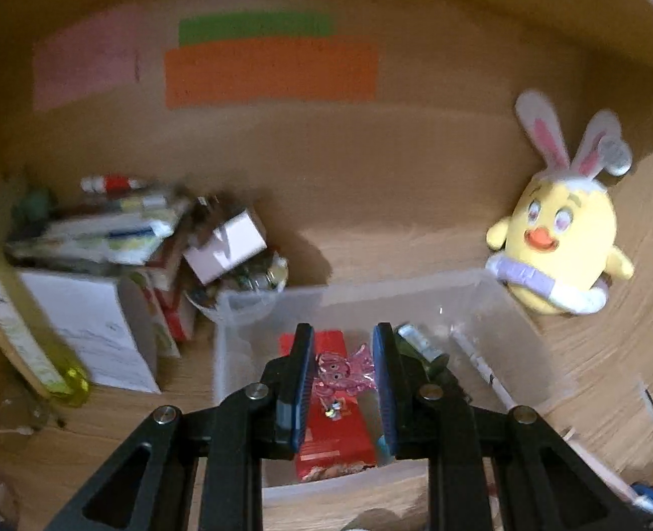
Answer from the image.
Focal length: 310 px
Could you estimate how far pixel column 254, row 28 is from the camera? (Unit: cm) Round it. 22 cm
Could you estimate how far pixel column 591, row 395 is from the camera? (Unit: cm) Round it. 23 cm
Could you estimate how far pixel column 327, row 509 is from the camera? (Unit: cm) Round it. 18 cm
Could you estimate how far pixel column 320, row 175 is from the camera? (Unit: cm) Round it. 32 cm
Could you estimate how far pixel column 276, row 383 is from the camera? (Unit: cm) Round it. 9 cm
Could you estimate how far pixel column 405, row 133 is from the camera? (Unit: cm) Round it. 31 cm
